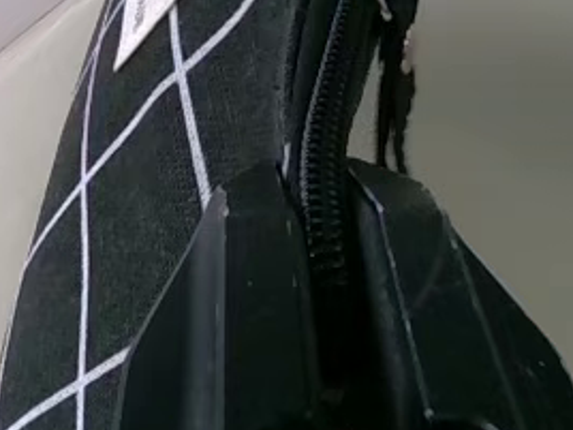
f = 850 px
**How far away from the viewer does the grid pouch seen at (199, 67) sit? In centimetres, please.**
13.5

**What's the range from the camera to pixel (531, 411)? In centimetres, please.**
6.5

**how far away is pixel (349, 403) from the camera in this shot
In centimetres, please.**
7.5

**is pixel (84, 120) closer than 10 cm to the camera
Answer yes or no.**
no

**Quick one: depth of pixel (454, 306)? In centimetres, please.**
7.0

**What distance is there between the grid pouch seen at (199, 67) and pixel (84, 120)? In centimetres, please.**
6.9

